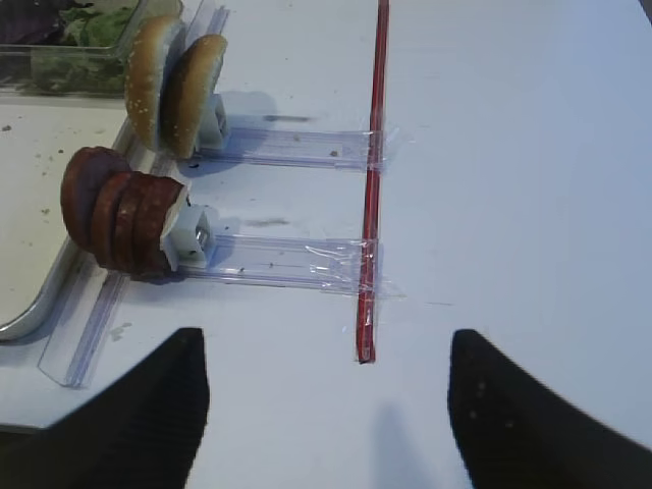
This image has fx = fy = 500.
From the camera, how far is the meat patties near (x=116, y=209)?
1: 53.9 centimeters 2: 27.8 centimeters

2: 27.8 centimeters

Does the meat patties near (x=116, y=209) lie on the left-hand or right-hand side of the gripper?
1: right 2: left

2: left

